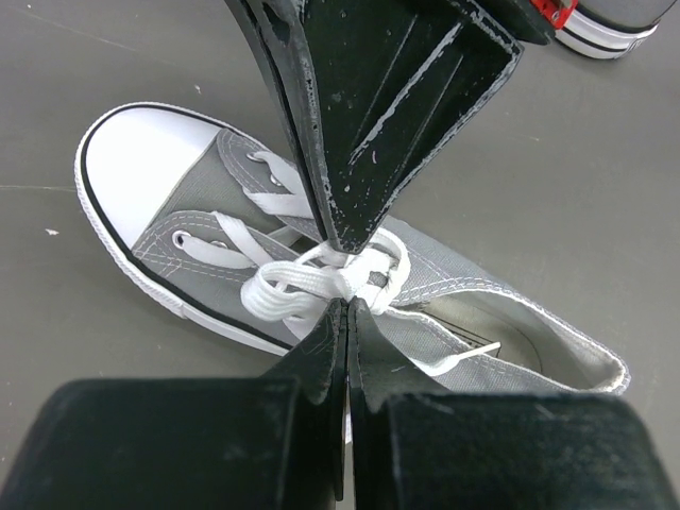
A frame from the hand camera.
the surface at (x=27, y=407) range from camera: 7.5 inches
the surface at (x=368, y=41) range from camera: 4.0 inches
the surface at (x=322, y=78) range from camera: 4.0 inches
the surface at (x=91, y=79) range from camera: 9.5 inches
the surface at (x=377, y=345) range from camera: 3.9 inches
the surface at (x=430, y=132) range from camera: 4.9 inches
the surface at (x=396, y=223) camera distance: 7.2 inches
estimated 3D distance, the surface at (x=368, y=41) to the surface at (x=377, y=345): 2.9 inches
